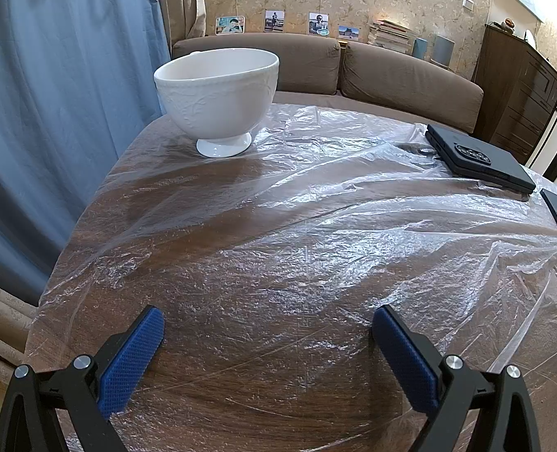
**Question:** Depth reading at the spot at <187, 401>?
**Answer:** 8.4 centimetres

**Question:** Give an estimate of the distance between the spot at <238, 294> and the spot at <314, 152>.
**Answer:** 12.5 centimetres

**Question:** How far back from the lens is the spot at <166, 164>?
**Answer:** 17.8 centimetres

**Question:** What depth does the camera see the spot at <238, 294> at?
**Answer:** 11.8 centimetres

